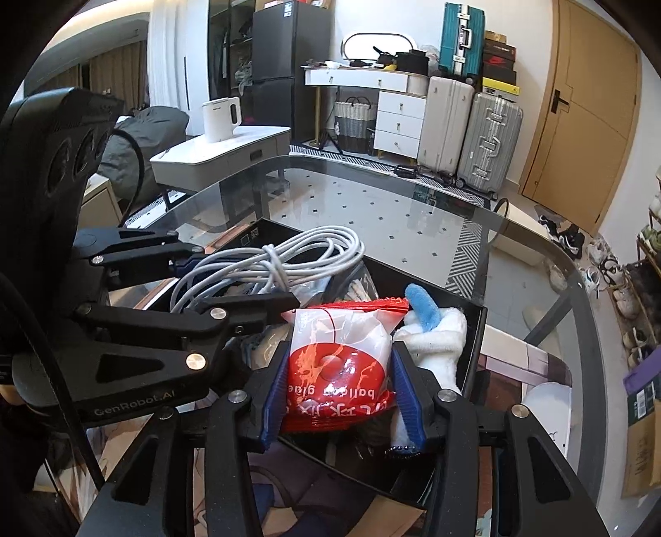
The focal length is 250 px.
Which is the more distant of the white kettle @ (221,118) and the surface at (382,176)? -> the white kettle @ (221,118)
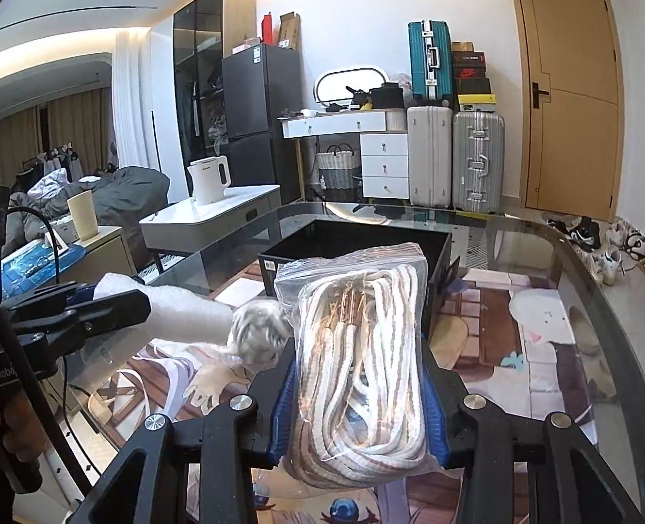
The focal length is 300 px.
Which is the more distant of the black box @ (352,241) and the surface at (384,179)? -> the surface at (384,179)
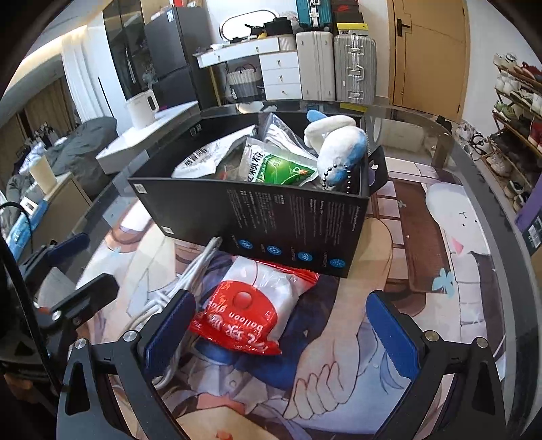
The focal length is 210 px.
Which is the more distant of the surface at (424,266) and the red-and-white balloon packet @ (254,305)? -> the surface at (424,266)
